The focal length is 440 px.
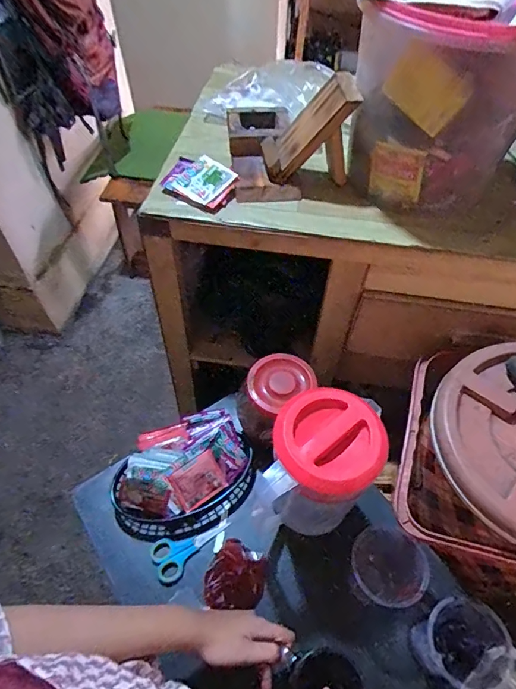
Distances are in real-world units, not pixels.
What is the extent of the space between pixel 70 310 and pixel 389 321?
1370mm

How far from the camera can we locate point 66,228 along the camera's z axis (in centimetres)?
150.1

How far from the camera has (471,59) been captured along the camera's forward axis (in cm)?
46.4

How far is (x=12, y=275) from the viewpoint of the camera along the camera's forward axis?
4.789ft

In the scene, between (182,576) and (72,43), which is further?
(72,43)

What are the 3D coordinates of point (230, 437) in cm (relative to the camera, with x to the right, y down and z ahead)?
(-4.3, 14.3, 67.6)

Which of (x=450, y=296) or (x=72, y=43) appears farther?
(x=72, y=43)

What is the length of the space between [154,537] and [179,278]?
0.41m

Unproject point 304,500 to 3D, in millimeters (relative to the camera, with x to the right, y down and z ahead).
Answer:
(69, 230, 643)

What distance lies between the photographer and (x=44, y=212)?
138.0 centimetres

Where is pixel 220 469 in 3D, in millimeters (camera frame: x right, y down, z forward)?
(-56, 189, 659)

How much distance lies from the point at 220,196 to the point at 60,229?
1069mm

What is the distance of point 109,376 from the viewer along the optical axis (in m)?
1.57

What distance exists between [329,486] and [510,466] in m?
0.22

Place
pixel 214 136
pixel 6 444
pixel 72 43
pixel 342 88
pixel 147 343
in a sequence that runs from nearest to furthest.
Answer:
pixel 342 88, pixel 214 136, pixel 72 43, pixel 6 444, pixel 147 343

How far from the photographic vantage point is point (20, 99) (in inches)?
47.24

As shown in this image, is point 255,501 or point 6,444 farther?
point 6,444

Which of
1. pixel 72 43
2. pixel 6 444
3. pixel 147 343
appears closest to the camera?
pixel 72 43

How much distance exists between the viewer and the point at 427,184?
0.58m

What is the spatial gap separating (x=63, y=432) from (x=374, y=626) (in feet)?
3.96

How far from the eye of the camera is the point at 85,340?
5.367ft

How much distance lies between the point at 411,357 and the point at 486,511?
0.28m

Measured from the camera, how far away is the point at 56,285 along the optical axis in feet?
5.25
